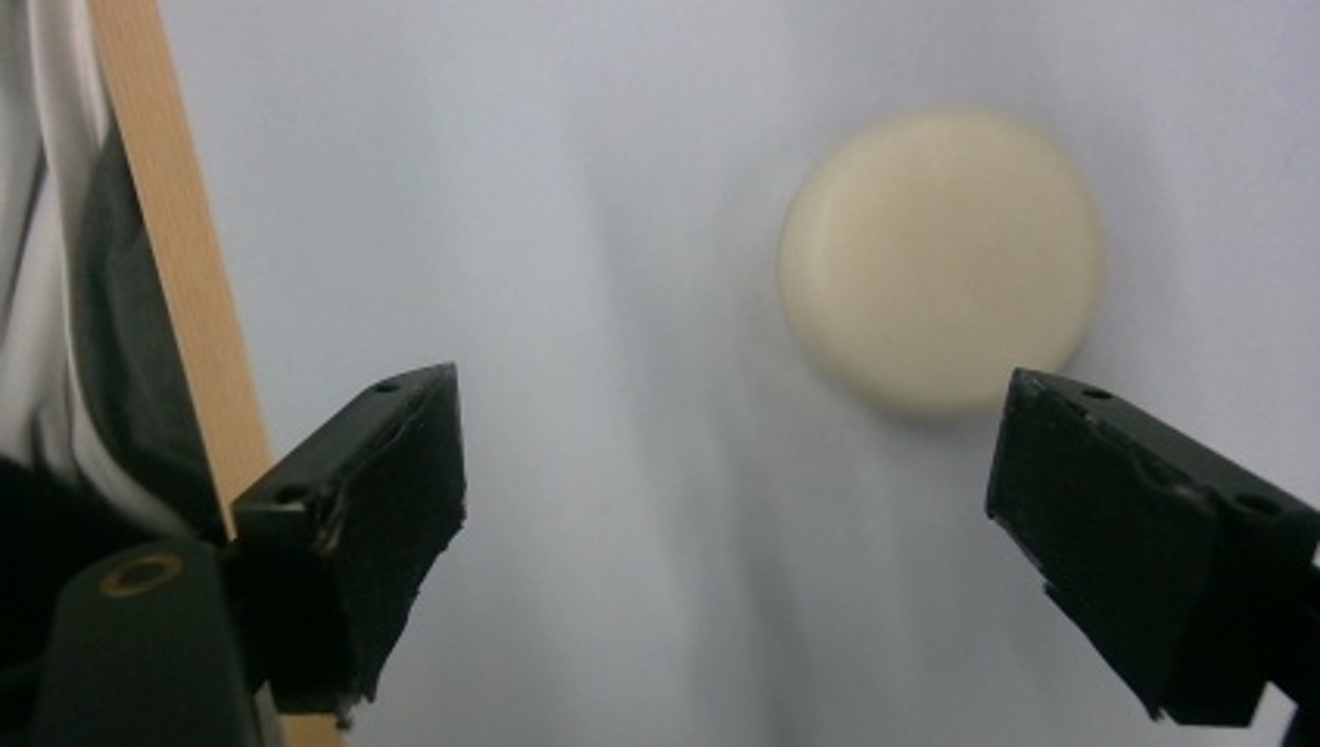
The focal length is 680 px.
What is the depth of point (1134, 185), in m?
0.169
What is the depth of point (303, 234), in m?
0.179
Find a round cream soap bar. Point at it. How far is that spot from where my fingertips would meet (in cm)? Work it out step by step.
Where the fingertips would meet: pixel (712, 412), depth ≈ 11.2 cm
Round cream soap bar: pixel (941, 256), depth ≈ 13.5 cm
Forward = object depth − fingertip depth = 13.5 − 11.2 = 2.3 cm
Right of the fingertips ≈ 4.8 cm
Down from the fingertips ≈ -3.0 cm
Distance = √(forward² + right² + down²) = √(2.3² + 4.8² + (-3.0)²) = 6.1 cm
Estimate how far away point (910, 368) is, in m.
0.138
